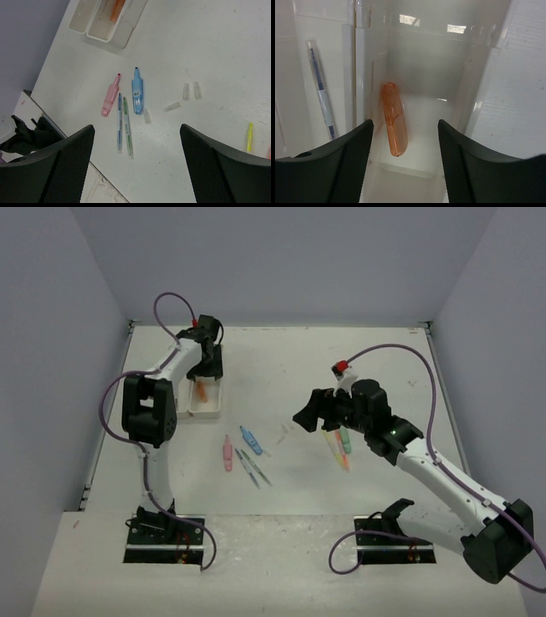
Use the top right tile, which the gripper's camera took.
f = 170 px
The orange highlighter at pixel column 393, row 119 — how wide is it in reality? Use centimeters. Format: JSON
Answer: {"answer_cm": 2.2}
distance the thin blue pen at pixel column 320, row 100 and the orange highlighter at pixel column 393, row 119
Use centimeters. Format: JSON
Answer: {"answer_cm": 9.8}
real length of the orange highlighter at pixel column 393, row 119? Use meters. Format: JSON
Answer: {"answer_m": 0.083}
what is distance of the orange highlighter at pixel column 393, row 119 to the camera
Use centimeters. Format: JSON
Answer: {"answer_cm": 18.1}
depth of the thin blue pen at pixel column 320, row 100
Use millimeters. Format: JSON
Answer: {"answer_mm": 204}
